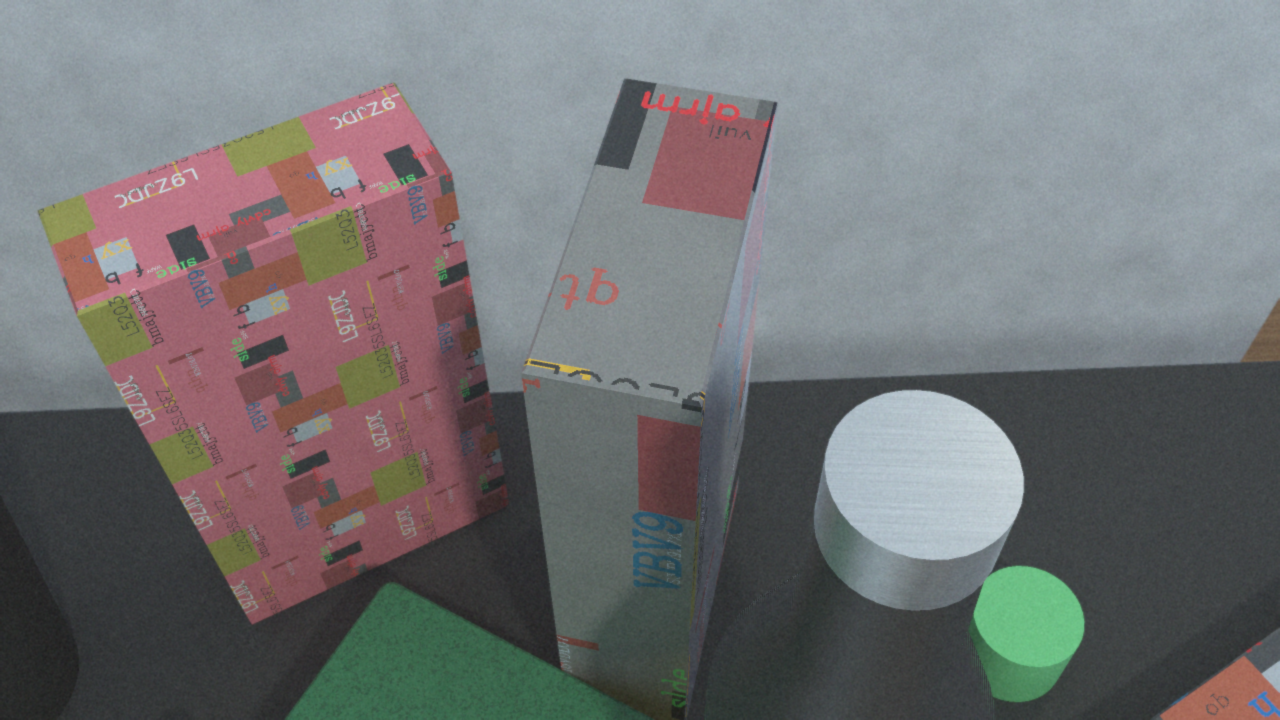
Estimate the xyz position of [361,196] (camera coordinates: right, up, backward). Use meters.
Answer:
(-0.068, 0.040, -0.325)

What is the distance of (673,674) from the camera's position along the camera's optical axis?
1.253ft

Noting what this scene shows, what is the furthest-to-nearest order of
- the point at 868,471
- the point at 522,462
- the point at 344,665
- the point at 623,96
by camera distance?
the point at 522,462
the point at 344,665
the point at 623,96
the point at 868,471

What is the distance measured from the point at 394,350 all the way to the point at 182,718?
0.147 m

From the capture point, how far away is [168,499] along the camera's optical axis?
467 mm

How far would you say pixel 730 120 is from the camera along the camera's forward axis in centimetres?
31.6

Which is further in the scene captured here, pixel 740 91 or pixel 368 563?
pixel 740 91

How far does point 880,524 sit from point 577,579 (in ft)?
0.526

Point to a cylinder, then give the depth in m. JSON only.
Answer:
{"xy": [1025, 631], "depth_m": 0.406}

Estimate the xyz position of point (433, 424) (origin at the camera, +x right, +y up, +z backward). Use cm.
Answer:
(-6.3, -2.0, -40.6)

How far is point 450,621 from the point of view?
0.400 m

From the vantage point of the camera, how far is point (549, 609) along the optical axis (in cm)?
44.2

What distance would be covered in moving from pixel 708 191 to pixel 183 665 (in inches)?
9.77

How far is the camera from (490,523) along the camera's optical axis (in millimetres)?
461

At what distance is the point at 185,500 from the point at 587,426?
14.8 cm

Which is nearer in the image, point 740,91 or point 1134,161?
point 740,91

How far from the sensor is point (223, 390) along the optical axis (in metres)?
0.348

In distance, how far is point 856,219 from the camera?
905 mm
